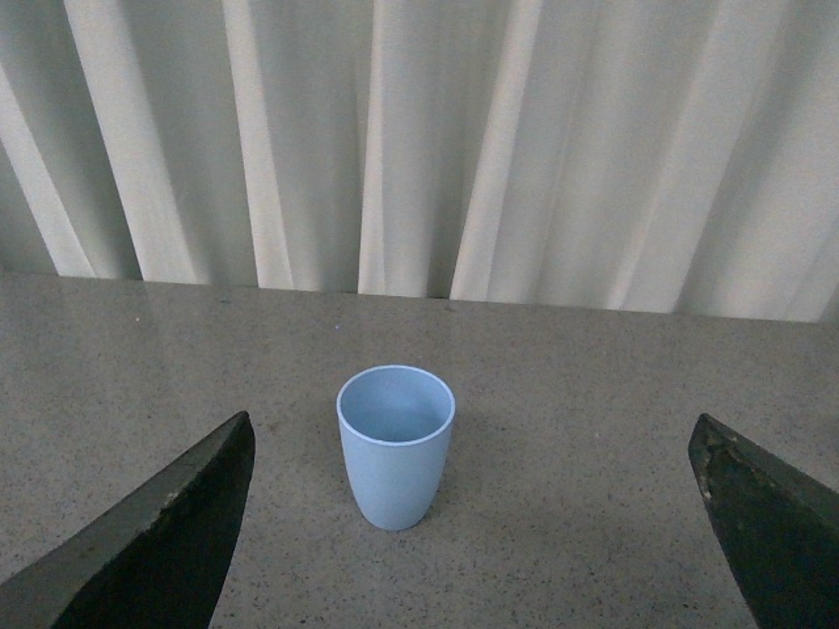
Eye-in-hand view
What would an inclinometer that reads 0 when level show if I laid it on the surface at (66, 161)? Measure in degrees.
89 degrees

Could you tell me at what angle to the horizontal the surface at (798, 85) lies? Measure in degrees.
87 degrees

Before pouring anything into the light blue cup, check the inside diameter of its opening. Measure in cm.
7.5 cm

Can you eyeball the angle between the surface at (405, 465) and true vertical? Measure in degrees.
8 degrees

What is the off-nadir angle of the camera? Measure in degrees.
59 degrees

